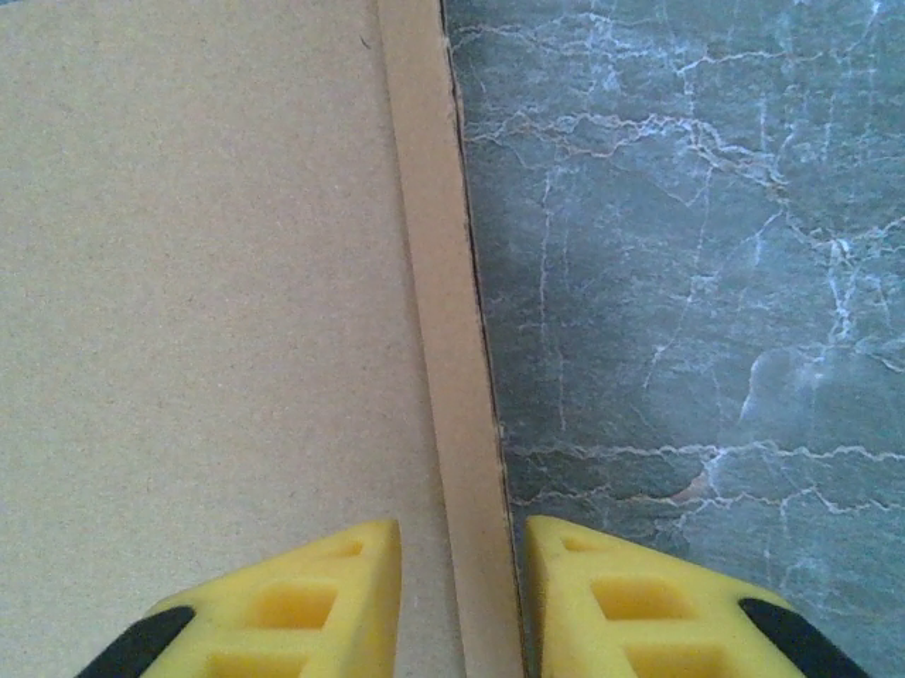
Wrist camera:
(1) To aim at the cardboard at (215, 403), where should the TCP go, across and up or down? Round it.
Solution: 5 cm to the left, 1 cm up
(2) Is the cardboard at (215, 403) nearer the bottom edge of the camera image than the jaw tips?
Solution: no
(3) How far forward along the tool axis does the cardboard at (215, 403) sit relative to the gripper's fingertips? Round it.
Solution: 3 cm
